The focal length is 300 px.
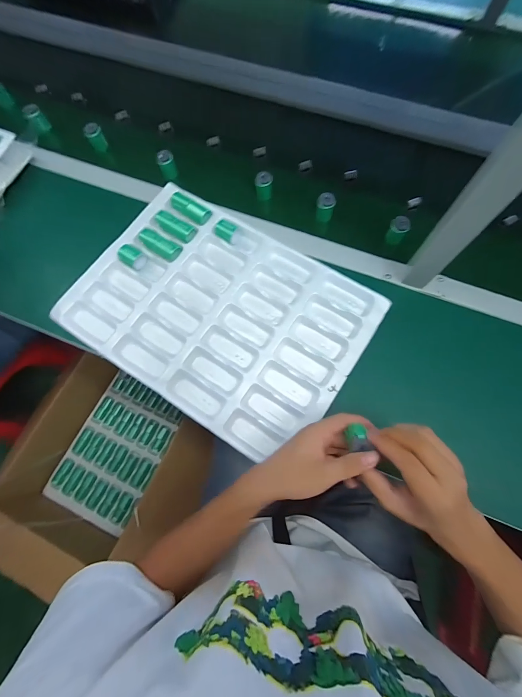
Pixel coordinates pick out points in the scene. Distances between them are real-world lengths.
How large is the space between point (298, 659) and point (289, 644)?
0.013m

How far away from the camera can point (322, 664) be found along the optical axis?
0.777 feet

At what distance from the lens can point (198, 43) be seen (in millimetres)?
875

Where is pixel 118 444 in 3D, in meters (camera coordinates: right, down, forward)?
(-0.446, 0.303, 0.931)

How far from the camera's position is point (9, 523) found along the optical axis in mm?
698

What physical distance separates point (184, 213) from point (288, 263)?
207mm

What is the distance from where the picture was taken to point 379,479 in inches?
12.58

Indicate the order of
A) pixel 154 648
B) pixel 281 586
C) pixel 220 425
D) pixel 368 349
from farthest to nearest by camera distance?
1. pixel 368 349
2. pixel 220 425
3. pixel 281 586
4. pixel 154 648

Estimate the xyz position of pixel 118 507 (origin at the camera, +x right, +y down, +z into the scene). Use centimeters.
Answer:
(-42.1, 47.2, 87.8)

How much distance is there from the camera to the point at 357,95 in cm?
60.6

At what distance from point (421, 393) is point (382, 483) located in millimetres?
425

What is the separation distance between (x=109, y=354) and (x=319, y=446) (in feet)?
1.127

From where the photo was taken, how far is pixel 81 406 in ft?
3.058

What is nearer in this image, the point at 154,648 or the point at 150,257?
the point at 154,648

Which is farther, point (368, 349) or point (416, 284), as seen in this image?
point (368, 349)

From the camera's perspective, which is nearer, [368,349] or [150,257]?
[150,257]

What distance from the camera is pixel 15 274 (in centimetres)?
60.5

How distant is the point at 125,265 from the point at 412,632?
0.640m

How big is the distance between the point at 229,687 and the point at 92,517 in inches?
33.41

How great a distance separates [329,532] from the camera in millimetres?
481

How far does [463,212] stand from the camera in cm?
34.8

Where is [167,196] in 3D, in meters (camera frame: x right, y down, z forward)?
(-0.169, -0.276, 0.543)

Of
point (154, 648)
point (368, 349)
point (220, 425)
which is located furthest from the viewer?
point (368, 349)
